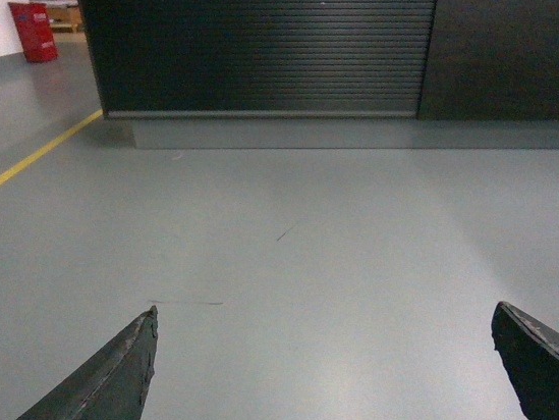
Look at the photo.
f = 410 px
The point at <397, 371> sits 78.3 cm from the camera.
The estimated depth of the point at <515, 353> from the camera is 8.6 cm.
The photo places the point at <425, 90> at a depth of 163.8 cm.
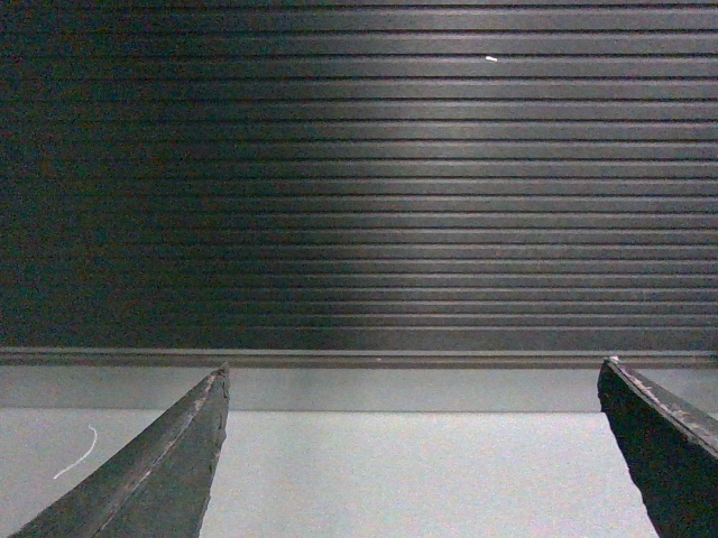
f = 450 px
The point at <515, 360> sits 67.2 cm from the camera.
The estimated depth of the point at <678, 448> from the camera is 7.5 cm.
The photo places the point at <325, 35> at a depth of 47.3 cm.
